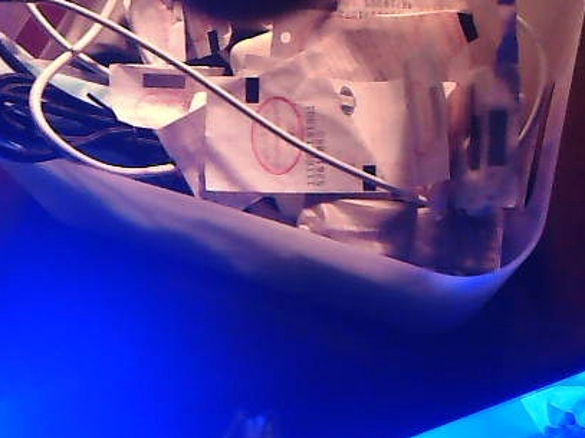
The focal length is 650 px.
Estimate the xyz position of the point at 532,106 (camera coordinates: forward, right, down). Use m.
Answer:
(0.247, 0.092, -0.043)

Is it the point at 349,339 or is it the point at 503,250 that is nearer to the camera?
the point at 503,250

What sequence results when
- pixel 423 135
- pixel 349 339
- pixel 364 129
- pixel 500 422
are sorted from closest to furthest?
pixel 423 135 → pixel 364 129 → pixel 349 339 → pixel 500 422

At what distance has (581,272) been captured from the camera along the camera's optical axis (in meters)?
0.295

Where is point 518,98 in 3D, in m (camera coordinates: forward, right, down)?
(0.204, 0.072, -0.038)

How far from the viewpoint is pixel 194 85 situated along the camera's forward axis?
0.260 meters

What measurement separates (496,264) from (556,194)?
10.2cm

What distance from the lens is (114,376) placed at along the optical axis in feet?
0.956

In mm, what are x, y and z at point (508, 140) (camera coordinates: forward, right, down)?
(203, 68, -25)

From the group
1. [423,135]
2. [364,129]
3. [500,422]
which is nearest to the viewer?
[423,135]

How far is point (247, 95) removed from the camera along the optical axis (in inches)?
9.76

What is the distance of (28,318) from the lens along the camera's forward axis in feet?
0.990

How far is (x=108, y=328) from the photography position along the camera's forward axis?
0.979 feet

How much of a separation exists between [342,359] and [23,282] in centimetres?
14.9

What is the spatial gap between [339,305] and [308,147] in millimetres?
83

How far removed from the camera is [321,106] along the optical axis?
250 millimetres

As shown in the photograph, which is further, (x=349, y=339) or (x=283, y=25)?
(x=349, y=339)

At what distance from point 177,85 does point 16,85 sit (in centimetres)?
6.0

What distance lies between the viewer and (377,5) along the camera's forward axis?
0.261m

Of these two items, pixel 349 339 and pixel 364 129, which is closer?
pixel 364 129

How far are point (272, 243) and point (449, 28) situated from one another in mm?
105

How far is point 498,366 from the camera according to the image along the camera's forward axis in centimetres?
28.4

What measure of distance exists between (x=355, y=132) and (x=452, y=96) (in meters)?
0.047
